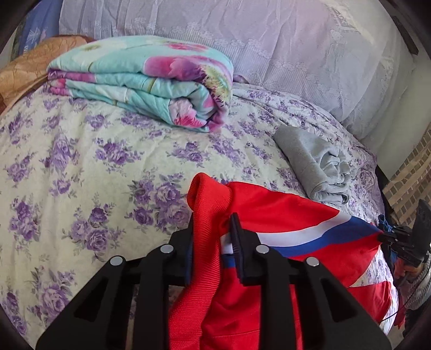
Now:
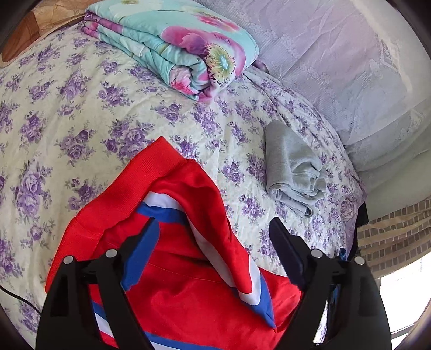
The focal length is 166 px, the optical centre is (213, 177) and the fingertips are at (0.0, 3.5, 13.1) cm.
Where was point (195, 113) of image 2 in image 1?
[214, 145]
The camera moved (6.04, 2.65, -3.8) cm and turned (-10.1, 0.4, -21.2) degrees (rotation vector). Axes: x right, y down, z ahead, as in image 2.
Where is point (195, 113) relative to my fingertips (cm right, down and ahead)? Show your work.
In image 1: (214, 145)
Lens distortion: small
Without the rotation = (214, 145) rotated by (10.1, -0.4, 21.2) degrees = (231, 116)
Shift in x = 231 - 195 = 36 px
Pixels from centre = 231 - 213 = 18 px
Depth = (focal length × move right - pixels from centre × move ahead) / shift = (166 × 6.04 - 18 × (-3.8)) / 36 = (1002.64 - (-68.4)) / 36 = 1071.04 / 36 = 29.8 cm
Right of the camera ≈ -3.5 cm
Down from the camera ≈ -12.1 cm
Offset = (right, down, depth) - fingertips = (-3.5, -12.1, 29.8) - (0.0, 3.5, 13.1) = (-3.5, -15.6, 16.7) cm
Is that point where the fingertips would close? no
